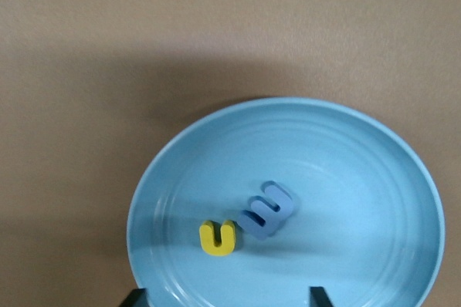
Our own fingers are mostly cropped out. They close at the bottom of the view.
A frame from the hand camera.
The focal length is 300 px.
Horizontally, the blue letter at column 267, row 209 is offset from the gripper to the right.
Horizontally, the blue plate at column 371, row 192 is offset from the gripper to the right.
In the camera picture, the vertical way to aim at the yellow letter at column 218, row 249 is up.
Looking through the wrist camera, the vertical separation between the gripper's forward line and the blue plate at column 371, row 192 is 5.2 centimeters up.
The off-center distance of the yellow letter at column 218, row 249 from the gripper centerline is 0.9 centimeters to the left.
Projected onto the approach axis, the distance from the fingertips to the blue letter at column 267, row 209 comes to 3.5 centimeters.
